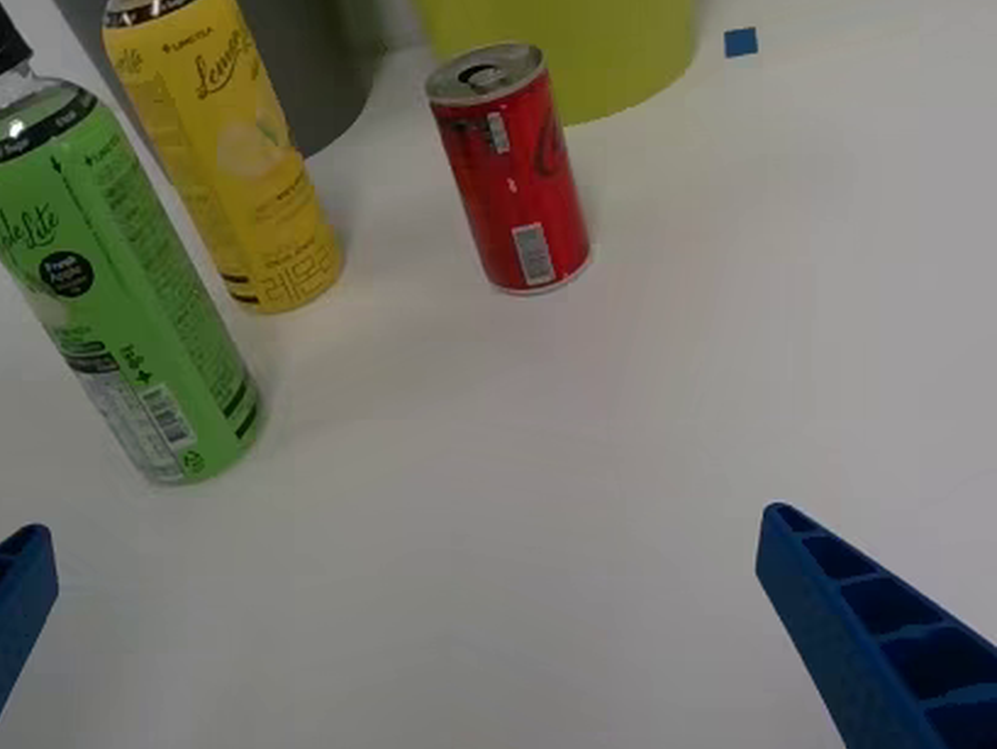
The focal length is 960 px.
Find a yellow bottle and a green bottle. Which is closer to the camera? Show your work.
Yellow bottle: at (186, 54), depth ≈ 41.7 cm
Green bottle: at (52, 184), depth ≈ 33.0 cm
Compare the depths: 33.0 < 41.7
Closer to the camera: green bottle
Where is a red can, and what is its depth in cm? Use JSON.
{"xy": [498, 125], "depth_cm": 39.5}
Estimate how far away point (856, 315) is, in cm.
37.5
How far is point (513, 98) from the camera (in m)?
0.39
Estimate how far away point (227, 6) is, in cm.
42.9
